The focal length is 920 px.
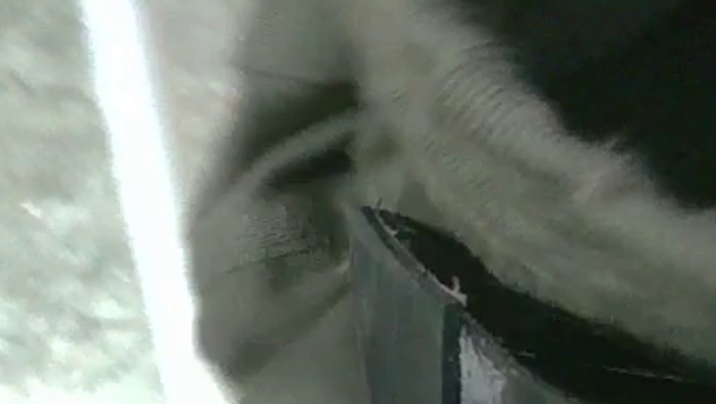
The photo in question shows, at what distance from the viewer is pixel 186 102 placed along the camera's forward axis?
0.211 meters

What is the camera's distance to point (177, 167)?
0.695 feet

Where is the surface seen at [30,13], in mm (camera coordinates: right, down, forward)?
(-125, -72, 332)

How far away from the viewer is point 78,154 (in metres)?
0.336

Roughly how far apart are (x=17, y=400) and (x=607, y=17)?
276mm

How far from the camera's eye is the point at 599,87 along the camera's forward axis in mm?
202

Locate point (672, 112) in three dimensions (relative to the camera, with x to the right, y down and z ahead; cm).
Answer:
(6.4, -1.9, 20.3)

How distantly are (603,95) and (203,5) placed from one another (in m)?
0.091

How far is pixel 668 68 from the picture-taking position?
20.2 centimetres

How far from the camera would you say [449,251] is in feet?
0.386

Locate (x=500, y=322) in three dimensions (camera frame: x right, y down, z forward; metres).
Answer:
(0.013, 0.012, 0.095)

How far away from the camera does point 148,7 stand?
20.9 cm

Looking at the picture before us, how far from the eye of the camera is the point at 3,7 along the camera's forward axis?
0.334 m

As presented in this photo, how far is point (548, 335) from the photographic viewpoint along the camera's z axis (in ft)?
0.303
